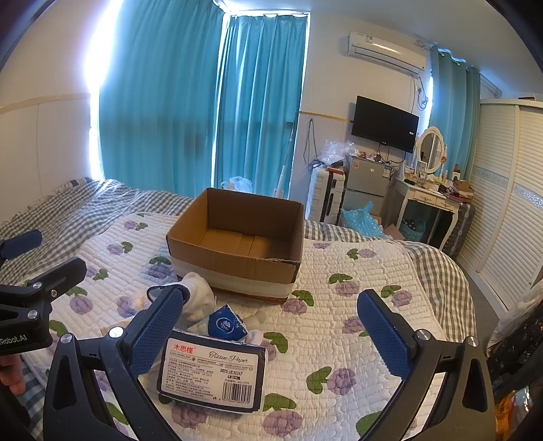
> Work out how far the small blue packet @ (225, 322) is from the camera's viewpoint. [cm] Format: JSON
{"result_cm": 25.6}
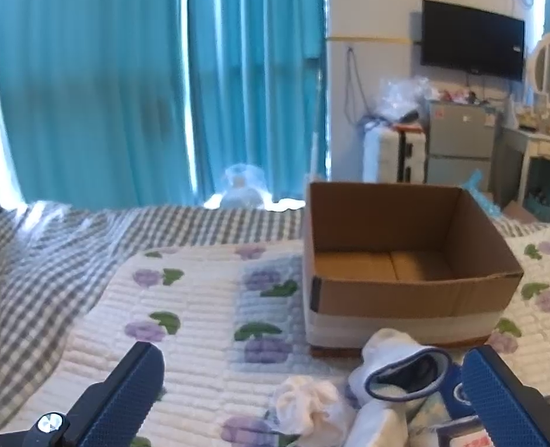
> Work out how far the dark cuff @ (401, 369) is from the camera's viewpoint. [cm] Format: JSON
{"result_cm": 22.1}
